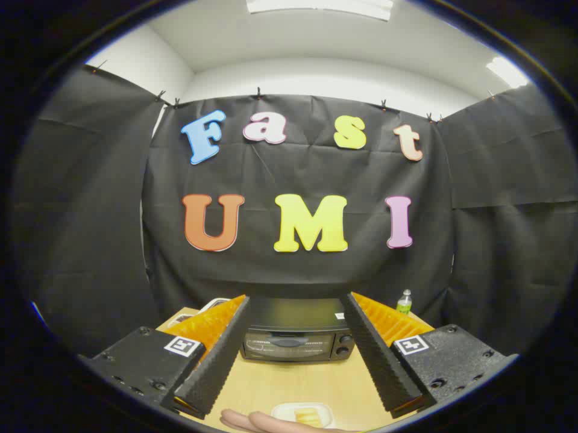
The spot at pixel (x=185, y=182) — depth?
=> 921 millimetres
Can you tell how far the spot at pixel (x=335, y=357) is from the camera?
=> 430 millimetres
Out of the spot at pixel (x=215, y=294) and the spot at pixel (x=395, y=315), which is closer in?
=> the spot at pixel (x=395, y=315)
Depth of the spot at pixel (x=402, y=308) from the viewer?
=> 560 millimetres
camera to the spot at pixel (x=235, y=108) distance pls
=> 1004 millimetres
